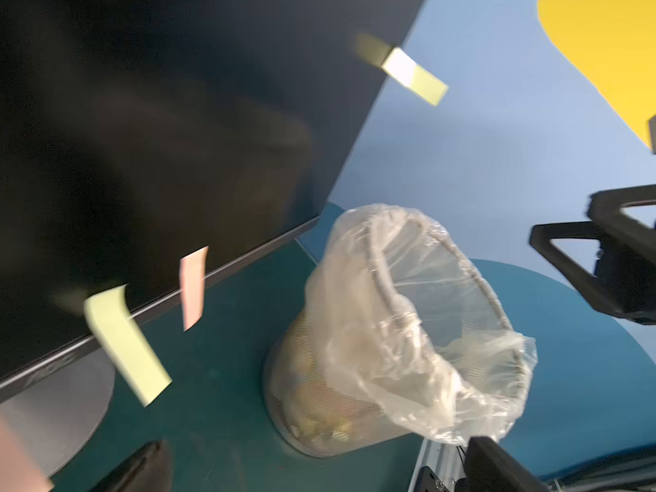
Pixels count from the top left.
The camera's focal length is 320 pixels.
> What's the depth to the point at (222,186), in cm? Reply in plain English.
Seen from the camera, the point at (222,186) lies at a depth of 18.7 centimeters.
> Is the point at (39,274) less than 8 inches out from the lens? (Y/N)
Y
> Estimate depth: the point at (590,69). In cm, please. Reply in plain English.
The z-distance from the camera to the point at (590,69) is 45.2 centimeters.
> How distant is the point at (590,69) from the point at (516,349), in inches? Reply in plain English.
The straight-line distance between the point at (516,349) and the point at (590,69) is 15.0 inches.
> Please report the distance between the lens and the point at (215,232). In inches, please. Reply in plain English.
The depth of the point at (215,232) is 8.5 inches.
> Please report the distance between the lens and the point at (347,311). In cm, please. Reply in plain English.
The depth of the point at (347,311) is 28.9 centimeters.
